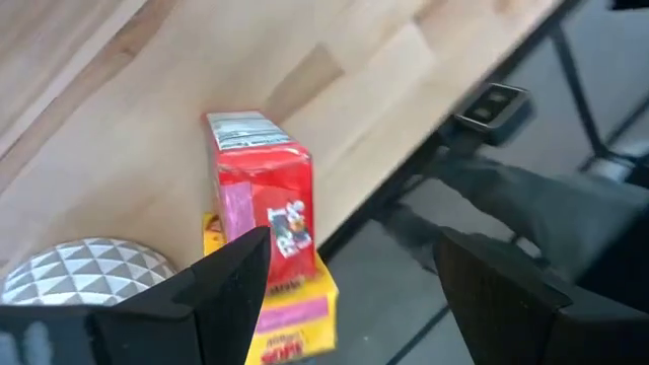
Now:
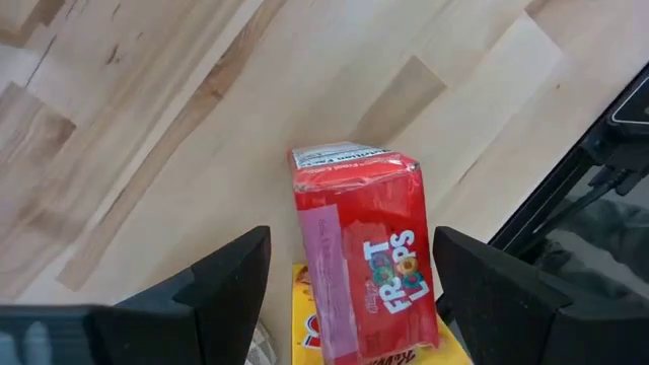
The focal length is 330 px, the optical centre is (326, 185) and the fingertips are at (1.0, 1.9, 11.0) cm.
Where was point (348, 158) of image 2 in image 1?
[259, 143]
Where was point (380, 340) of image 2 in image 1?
[276, 273]
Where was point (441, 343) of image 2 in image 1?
[317, 275]
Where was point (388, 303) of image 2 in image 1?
[282, 249]
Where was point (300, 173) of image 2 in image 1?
[221, 155]
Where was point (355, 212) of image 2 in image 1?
[262, 187]
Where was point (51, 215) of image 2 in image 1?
out of view
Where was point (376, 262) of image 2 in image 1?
[276, 222]
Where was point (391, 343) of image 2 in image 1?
[283, 275]
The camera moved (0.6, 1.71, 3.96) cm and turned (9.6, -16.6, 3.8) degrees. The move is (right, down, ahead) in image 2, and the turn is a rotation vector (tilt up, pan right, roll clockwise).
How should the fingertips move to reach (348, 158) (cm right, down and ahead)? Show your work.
In image 1: (259, 143)
Lens distortion: small
Corrected for the turn = (259, 143) rotated by (-9.6, 16.6, -3.8) degrees = (355, 200)
Shift in y = 200 − 158 = 42 px
Pixels from centre = 200 − 185 = 15 px
Depth = (focal length × move down − pixels from centre × move ahead) ÷ shift = (330 × 1.71 − 15 × 3.96) ÷ 42 = (564.3 − 59.4) ÷ 42 = 504.9 ÷ 42 = 12.0 cm
Right of the camera = (x − centre x) × depth ÷ focal length = (348 − 326) × 12.0 ÷ 330 = 0.8 cm
Down from the camera = (y − centre y) × depth ÷ focal length = (158 − 185) × 12.0 ÷ 330 = -1.0 cm
From the fingertips = (right, down, depth) − fingertips = (0.8, -1.0, 12.0) − (1.0, 1.9, 11.0) = (-0.2, -2.9, 1.0) cm
Between the fingers? no
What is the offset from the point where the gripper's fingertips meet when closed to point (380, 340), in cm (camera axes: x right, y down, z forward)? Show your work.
In image 1: (276, 273)
Lens distortion: small
Corrected for the turn = (276, 273) rotated by (-9.6, 16.6, -3.8) degrees = (381, 336)
Shift in y = 336 − 340 = -4 px, too small to triangulate
Depth ≈ 11.1 cm
Right of the camera = (x − centre x) × depth ÷ focal length = (380 − 326) × 11.1 ÷ 330 = 1.8 cm
Down from the camera = (y − centre y) × depth ÷ focal length = (340 − 185) × 11.1 ÷ 330 = 5.2 cm
From the fingertips = (right, down, depth) − fingertips = (1.8, 5.2, 11.1) − (1.0, 1.9, 11.0) = (0.8, 3.3, 0.1) cm
Between the fingers? no
